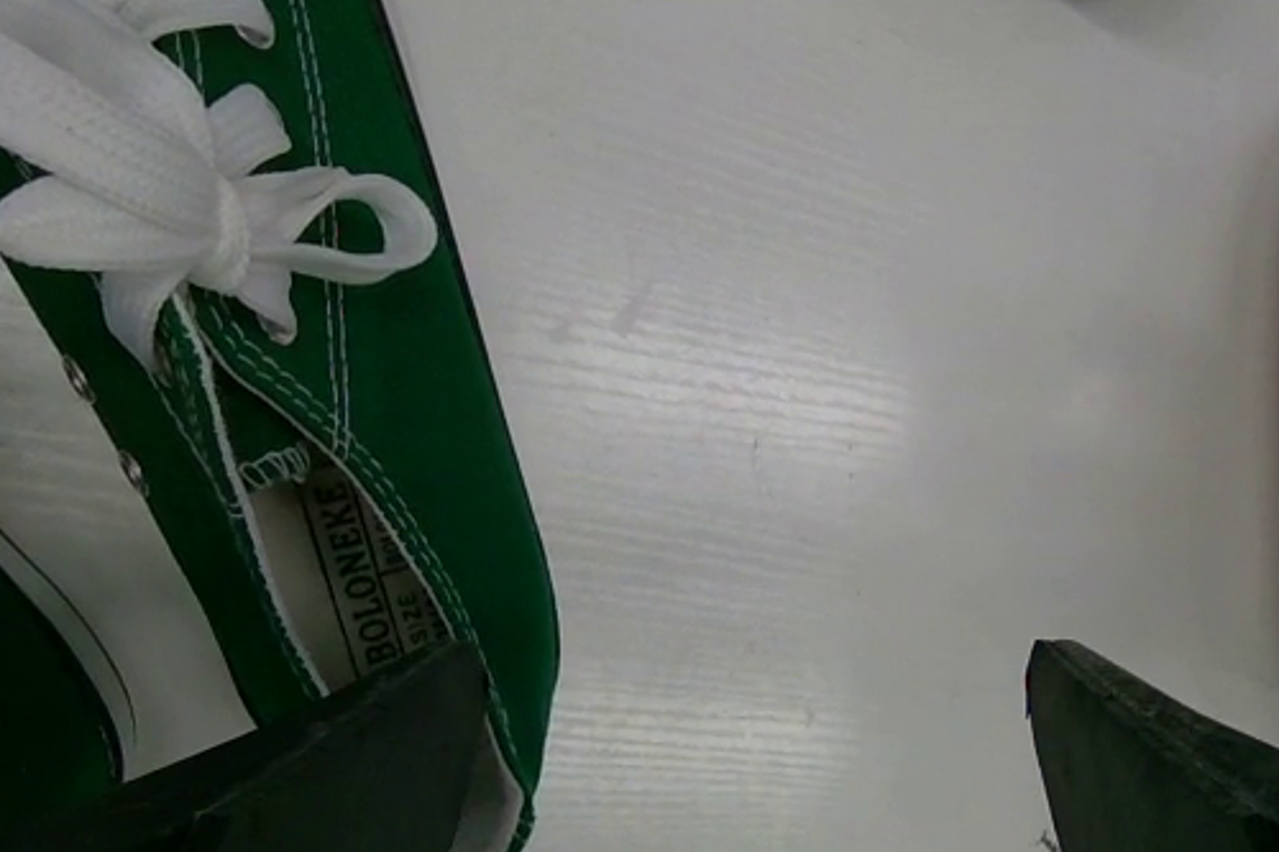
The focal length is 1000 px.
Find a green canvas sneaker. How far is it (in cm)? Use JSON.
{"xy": [277, 356], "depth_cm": 16.3}
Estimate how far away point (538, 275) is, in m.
0.242
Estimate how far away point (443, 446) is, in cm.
19.7
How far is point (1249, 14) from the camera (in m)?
0.355
